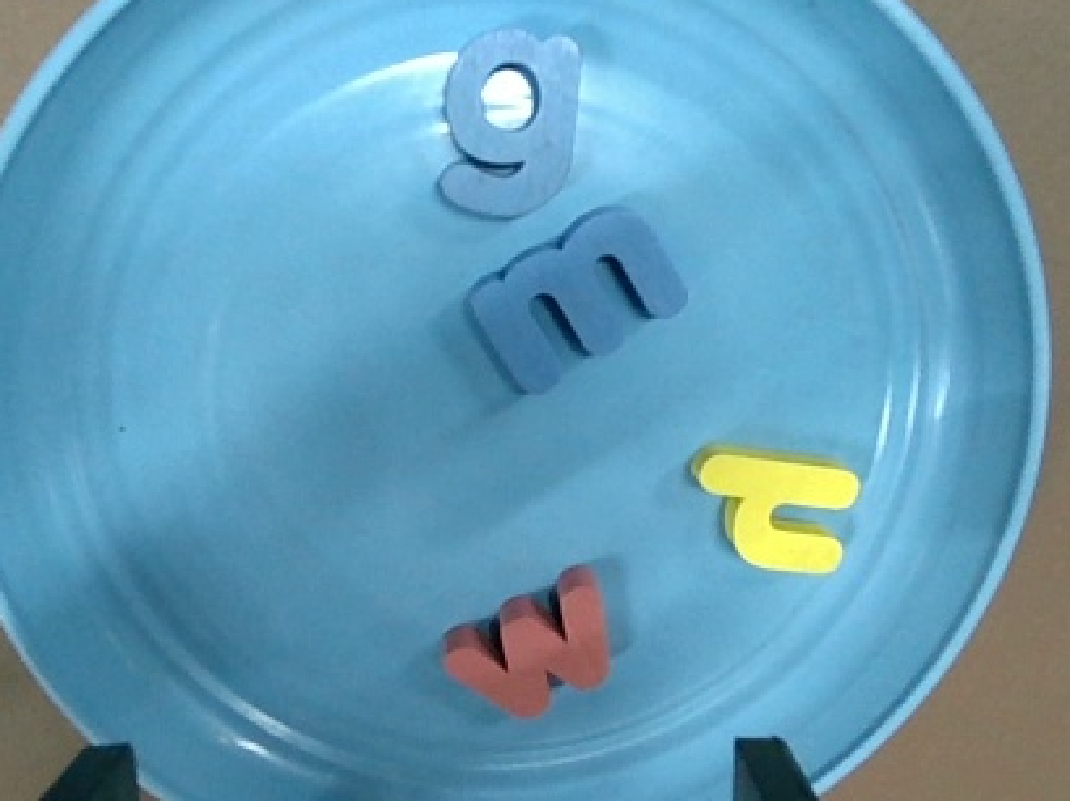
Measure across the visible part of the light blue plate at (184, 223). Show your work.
Physical span ≈ 19.2 cm
Opposite edges: (94, 8), (896, 730)
Span in the image = √((896 - 94)² + (730 - 8)²) = 1079 px
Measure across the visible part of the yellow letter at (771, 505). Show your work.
Physical span ≈ 2.3 cm
Opposite edges: (764, 568), (778, 456)
Span in the image = √((778 - 764)² + (568 - 456)²) = 113 px
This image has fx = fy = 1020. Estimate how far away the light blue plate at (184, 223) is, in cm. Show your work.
Depth = focal length × physical span / span in the image = 1020 × 19.2 / 1079 = 18.2 cm
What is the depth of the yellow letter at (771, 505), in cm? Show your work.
Depth = focal length × physical span / span in the image = 1020 × 2.3 / 113 = 20.8 cm
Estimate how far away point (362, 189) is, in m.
0.19
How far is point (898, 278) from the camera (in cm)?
19.0
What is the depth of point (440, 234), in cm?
18.9
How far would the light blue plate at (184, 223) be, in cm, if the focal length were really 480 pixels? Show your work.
Depth = focal length × physical span / span in the image = 480 × 19.2 / 1079 = 8.5 cm
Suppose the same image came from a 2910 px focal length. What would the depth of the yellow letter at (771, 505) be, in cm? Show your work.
Depth = focal length × physical span / span in the image = 2910 × 2.3 / 113 = 59.2 cm
